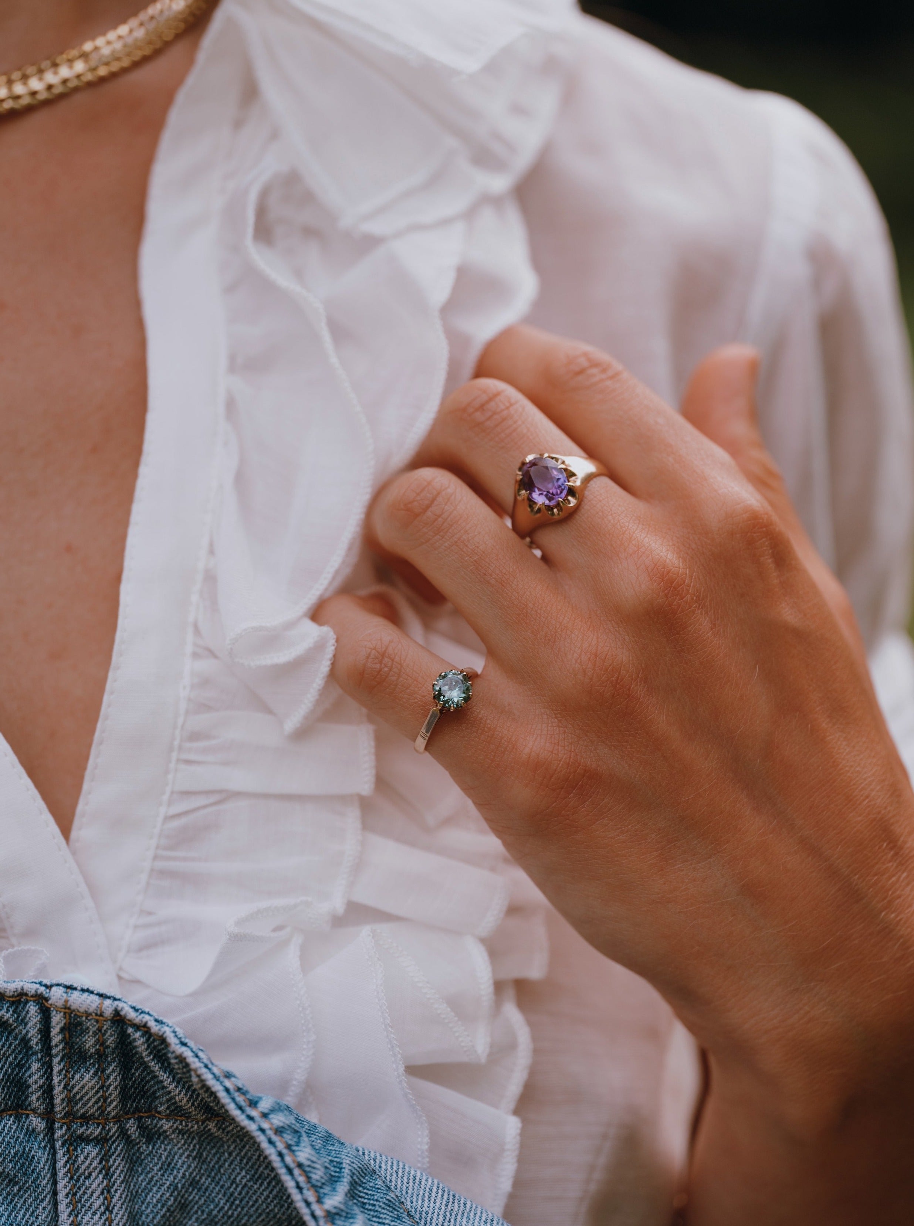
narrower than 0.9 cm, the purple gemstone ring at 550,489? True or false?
False.
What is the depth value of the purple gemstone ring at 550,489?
~25.9 cm.
